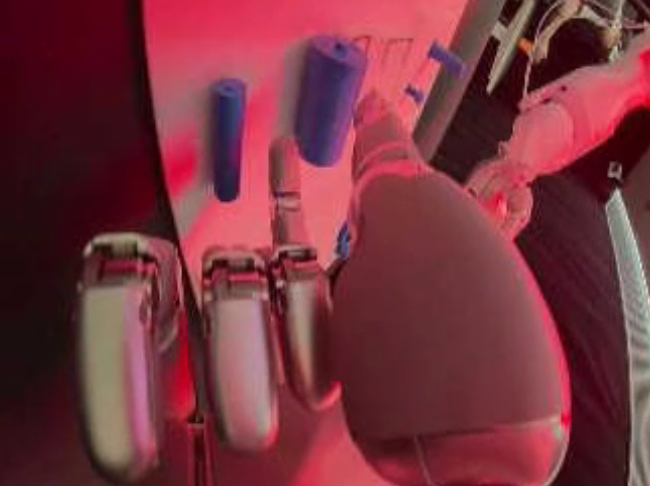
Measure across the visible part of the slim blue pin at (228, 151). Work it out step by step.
Physical size: about 4.8 cm
Endpoints: (228, 79), (228, 202)
Size in pixels = 202 - 79 = 123 px
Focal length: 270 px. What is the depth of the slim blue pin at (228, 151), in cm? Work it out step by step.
Distance = focal length * physical size / size in pixels = 270 * 4.8 / 123 = 10.5 cm
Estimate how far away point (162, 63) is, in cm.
8.1
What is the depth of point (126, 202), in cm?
9.8
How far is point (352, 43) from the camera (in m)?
0.144
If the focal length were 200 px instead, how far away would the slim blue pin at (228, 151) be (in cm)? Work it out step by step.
Distance = focal length * physical size / size in pixels = 200 * 4.8 / 123 = 7.8 cm
